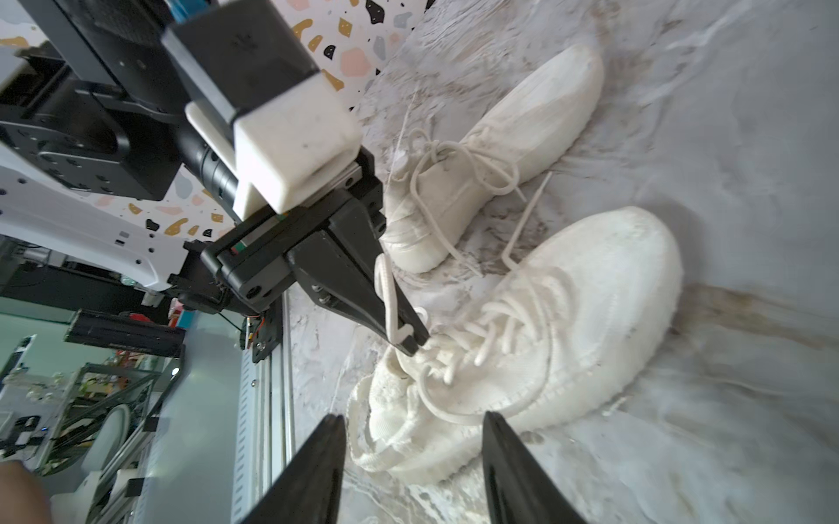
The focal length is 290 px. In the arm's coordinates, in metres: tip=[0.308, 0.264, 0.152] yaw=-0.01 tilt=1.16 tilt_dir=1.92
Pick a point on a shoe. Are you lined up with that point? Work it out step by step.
Shoe: pixel (546, 348)
Spot straight below the gripper: (548, 444)
Offset right in the image ≈ 0.021 m
Offset up in the image ≈ 0.043 m
Image right, in the arm's axes = (cos(yaw), sin(yaw)) = (cos(-0.01), sin(-0.01)) = (1.000, -0.010)
Image up, in the arm's axes = (-sin(yaw), cos(yaw)) = (0.010, 1.000)
Move = offset right × image right + offset up × image up = 0.021 × (1.000, -0.010) + 0.043 × (0.010, 1.000) = (0.021, 0.043) m
Goal = tip + move = (0.308, 0.264) + (0.021, 0.043) = (0.329, 0.307) m
Length of the move = √(0.021² + 0.043²) = 0.048 m
Lined up (within 0.02 m)? 0.048 ≥ 0.02, so no
